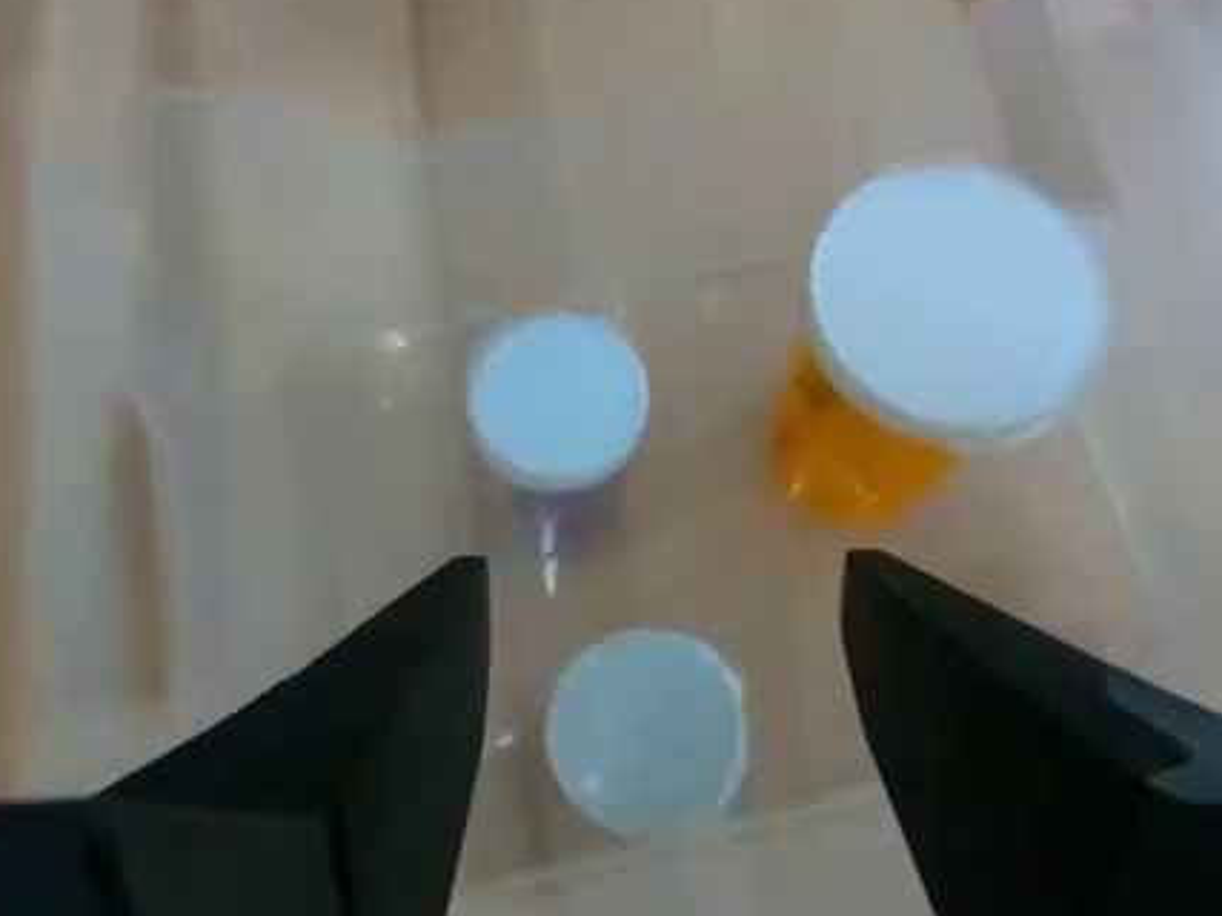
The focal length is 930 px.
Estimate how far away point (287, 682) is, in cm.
7.3
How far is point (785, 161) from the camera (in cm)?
22.5
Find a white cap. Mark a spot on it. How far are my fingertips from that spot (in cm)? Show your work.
Where the fingertips would meet: at (691, 609), depth: about 10.9 cm
White cap: at (957, 287), depth: about 13.4 cm
Forward = object depth - fingertip depth = 13.4 - 10.9 = 2.5 cm
Right of the fingertips: about 4.1 cm
Down from the fingertips: about -4.2 cm
Distance = sqrt(forward^2 + right^2 + down^2) = sqrt(2.5^2 + 4.1^2 + (-4.2)^2) = 6.4 cm
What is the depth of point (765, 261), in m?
0.22
